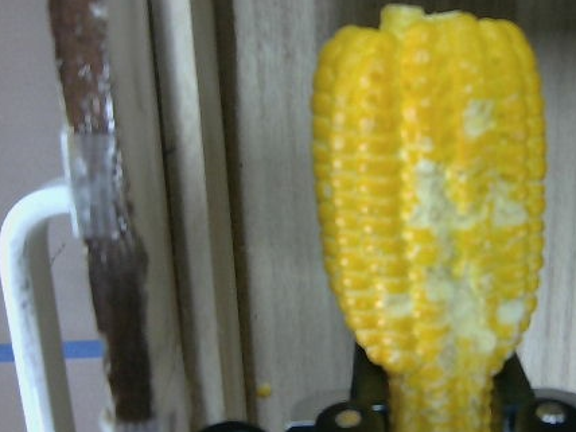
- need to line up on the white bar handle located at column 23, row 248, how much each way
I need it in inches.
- 4.0 inches to the left, then 1.2 inches up
